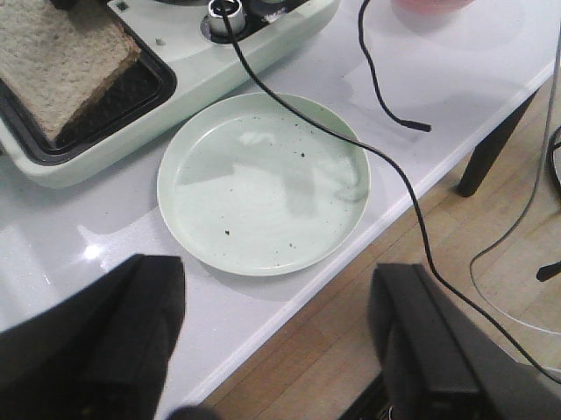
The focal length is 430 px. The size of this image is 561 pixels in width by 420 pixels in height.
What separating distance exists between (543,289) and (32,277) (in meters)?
1.158

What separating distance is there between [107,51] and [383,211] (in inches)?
10.13

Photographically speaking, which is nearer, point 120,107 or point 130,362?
point 130,362

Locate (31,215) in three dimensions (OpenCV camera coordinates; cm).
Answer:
(-22.4, 2.2, 38.8)

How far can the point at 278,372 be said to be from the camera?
1027 mm

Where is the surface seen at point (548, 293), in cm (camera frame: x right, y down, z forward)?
(67.4, 26.1, 109.5)

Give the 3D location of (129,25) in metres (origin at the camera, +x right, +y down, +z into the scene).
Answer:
(-0.146, -0.158, 0.415)

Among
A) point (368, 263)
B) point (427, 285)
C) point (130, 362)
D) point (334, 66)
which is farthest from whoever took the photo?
point (368, 263)

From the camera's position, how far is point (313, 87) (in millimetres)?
449

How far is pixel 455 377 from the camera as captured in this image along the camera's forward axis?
0.244 feet

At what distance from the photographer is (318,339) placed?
106.1 cm

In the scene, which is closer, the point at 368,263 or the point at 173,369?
the point at 173,369

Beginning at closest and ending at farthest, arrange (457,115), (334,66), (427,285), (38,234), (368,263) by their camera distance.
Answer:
1. (427,285)
2. (38,234)
3. (457,115)
4. (334,66)
5. (368,263)

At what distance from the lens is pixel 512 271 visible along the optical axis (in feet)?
3.694

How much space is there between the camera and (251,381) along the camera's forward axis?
1018mm

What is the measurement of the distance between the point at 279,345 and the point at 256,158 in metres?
0.769

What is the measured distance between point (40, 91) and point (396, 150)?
30.5 cm

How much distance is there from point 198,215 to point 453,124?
25.8 cm

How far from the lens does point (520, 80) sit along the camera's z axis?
444 millimetres

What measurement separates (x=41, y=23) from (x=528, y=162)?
1.308 metres

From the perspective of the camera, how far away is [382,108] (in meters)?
0.433

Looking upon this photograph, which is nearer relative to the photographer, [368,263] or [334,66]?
[334,66]

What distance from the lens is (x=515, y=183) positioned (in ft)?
4.076
